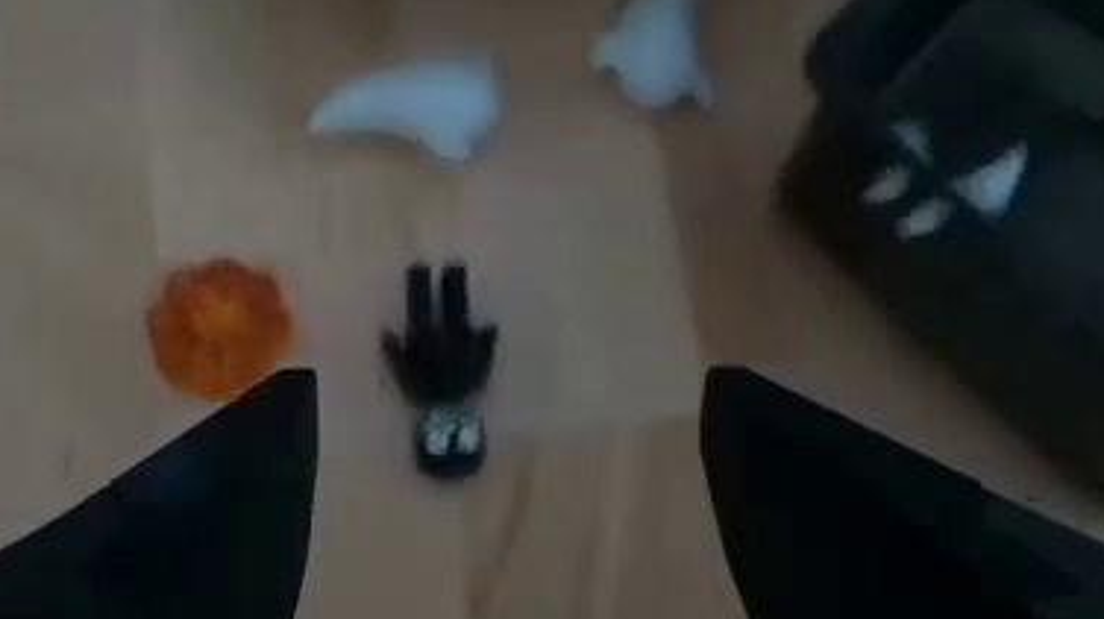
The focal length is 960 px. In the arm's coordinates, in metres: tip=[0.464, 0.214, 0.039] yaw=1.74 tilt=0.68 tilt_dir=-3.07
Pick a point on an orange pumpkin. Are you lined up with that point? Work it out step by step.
Orange pumpkin: pixel (215, 327)
Going straight down, the gripper lands at: (460, 445)
Gap right in the picture ≈ -0.040 m
Gap up in the picture ≈ 0.018 m
Picture right, in the arm's axes = (cos(yaw), sin(yaw)) = (cos(1.74), sin(1.74)) = (-0.168, 0.986)
Picture up, in the arm's axes = (-sin(yaw), cos(yaw)) = (-0.986, -0.168)
Move = gap right × picture right + gap up × picture up = -0.040 × (-0.168, 0.986) + 0.018 × (-0.986, -0.168) = (-0.011, -0.042) m
New position = tip + move = (0.464, 0.214) + (-0.011, -0.042) = (0.453, 0.172) m
Distance to move = √((-0.011)² + (-0.042)²) = 0.043 m
Lined up (within 0.02 m)? 0.043 ≥ 0.02, so no
